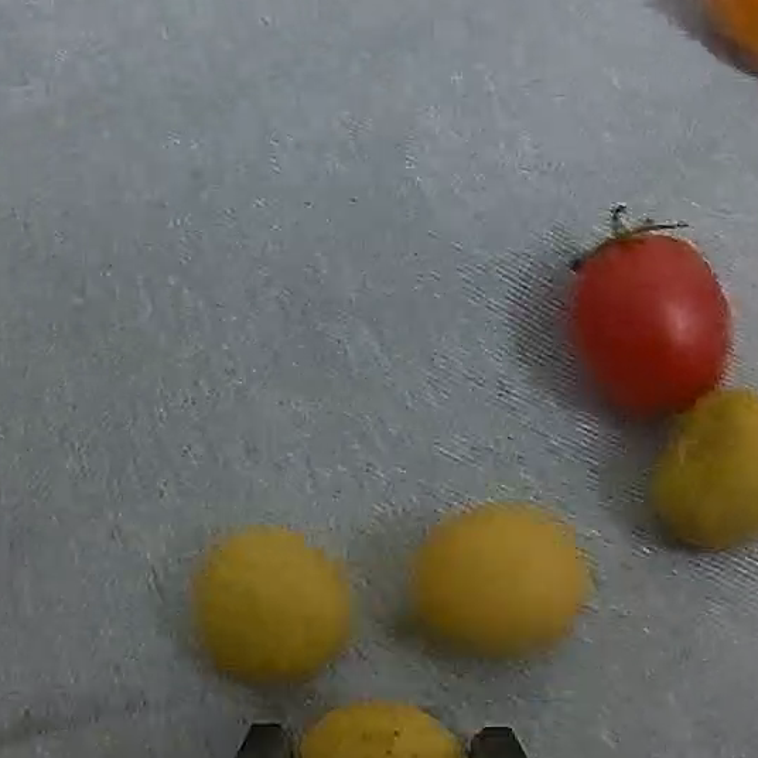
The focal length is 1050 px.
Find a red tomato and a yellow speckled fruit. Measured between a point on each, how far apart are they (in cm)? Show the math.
Red tomato: pixel (648, 301), depth ≈ 17.6 cm
Yellow speckled fruit: pixel (499, 576), depth ≈ 16.1 cm
Offset across the image ≈ 5.4 cm
Depth offset = 17.6 − 16.1 = 1.5 cm
Distance = √(offset across the image² + depth offset²) = √(5.4² + 1.5²) = 5.6 cm
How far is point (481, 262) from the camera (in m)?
0.200
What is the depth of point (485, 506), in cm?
16.8
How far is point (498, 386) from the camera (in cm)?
19.0
